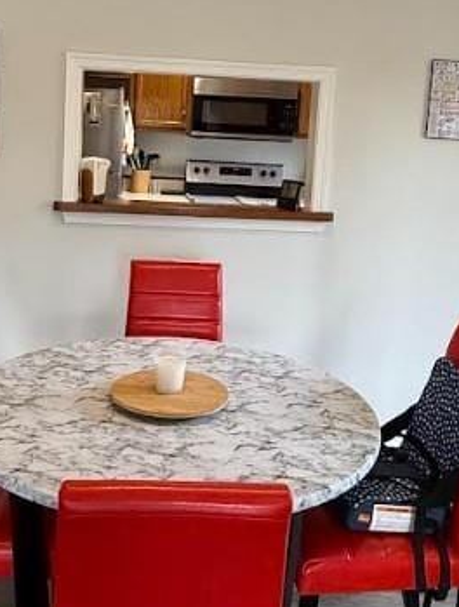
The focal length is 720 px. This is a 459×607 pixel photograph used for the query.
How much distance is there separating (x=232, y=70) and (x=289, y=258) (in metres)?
0.84

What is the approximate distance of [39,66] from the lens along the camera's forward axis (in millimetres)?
2791

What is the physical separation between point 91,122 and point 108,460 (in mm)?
2179

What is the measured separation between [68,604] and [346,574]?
82 cm

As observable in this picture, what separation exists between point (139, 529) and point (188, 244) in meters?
2.07

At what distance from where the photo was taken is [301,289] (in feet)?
10.5

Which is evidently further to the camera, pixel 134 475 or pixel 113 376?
pixel 113 376

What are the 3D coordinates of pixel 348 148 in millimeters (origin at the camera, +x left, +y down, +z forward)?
(-509, -669, 3080)

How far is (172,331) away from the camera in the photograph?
8.42 feet

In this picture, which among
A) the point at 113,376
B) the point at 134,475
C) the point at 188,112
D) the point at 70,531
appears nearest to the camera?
the point at 70,531

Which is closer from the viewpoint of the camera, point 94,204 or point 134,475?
point 134,475

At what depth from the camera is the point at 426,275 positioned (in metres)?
3.28

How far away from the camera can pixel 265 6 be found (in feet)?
9.38

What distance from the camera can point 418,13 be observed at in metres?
2.97

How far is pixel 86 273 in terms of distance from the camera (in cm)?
305

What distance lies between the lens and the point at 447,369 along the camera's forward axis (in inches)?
79.8

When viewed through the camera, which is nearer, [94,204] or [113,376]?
[113,376]

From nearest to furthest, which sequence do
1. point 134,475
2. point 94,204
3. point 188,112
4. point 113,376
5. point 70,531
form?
point 70,531 < point 134,475 < point 113,376 < point 94,204 < point 188,112

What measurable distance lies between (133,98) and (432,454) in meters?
3.72

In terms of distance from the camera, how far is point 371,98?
303 cm

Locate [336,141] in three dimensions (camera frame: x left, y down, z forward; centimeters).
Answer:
(-46, -70, 306)

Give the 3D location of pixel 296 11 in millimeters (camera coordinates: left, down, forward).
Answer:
(-278, -1209, 2890)

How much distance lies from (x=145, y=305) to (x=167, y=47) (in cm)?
109
